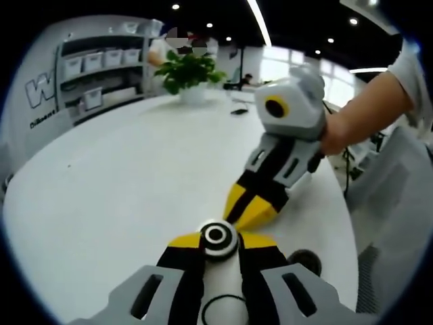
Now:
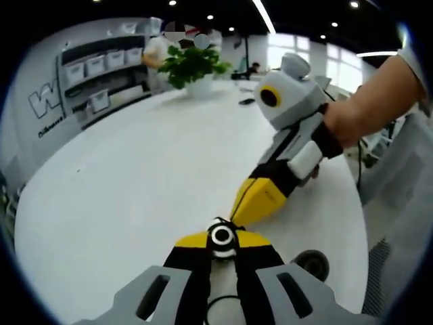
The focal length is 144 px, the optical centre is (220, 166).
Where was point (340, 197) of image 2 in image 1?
[328, 203]
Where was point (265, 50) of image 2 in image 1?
[259, 62]
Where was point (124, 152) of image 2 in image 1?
[116, 151]
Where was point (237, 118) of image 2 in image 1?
[229, 127]
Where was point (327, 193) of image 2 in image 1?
[316, 199]
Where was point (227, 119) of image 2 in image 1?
[219, 127]
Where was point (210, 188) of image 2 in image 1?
[203, 191]
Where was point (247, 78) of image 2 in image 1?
[239, 89]
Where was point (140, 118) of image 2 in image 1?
[133, 120]
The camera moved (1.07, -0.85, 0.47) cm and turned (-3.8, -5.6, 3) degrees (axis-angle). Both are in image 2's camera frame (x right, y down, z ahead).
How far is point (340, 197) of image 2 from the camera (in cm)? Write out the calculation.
Same point in image 1: (328, 203)
Lens distortion: too large to triangulate
Depth by eye ≈ 15.9 cm
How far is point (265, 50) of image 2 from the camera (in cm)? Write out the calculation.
Same point in image 1: (259, 62)
Lens distortion: too large to triangulate
Depth by eye ≈ 323.8 cm
